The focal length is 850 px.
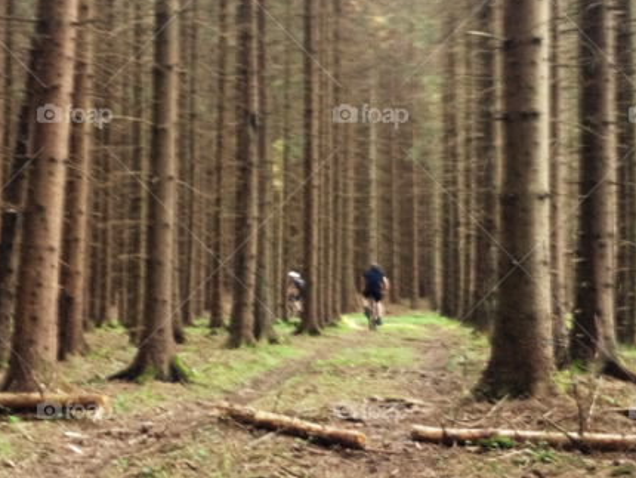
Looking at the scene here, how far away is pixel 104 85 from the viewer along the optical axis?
624 inches

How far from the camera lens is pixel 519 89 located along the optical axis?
10160 millimetres

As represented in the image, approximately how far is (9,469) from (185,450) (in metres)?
1.64

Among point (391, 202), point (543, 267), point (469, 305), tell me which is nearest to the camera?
point (543, 267)

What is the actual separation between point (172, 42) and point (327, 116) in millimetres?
10760

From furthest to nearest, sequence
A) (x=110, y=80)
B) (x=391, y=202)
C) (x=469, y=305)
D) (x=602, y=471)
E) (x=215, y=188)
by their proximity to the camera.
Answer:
(x=391, y=202) > (x=469, y=305) > (x=215, y=188) > (x=110, y=80) > (x=602, y=471)

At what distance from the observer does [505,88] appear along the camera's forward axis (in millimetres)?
10419

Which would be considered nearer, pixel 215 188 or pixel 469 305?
pixel 215 188

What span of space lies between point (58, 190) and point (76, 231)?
3.24m

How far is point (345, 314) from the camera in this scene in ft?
110

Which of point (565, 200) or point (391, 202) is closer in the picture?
point (565, 200)

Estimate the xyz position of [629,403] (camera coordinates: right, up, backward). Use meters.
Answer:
(3.63, -1.91, -9.89)

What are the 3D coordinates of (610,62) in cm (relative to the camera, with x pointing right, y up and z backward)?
(425, 256, -1214)

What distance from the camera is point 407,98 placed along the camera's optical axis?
31916 millimetres

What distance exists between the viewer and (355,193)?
3280 cm

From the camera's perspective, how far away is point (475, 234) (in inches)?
995

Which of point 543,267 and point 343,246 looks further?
point 343,246

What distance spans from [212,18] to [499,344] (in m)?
13.1

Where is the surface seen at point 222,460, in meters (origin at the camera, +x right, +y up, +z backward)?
(-0.89, -2.08, -8.13)

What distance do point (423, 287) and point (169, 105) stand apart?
38677mm

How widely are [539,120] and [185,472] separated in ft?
18.7

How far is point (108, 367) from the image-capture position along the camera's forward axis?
14.9m

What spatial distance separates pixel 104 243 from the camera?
2353cm
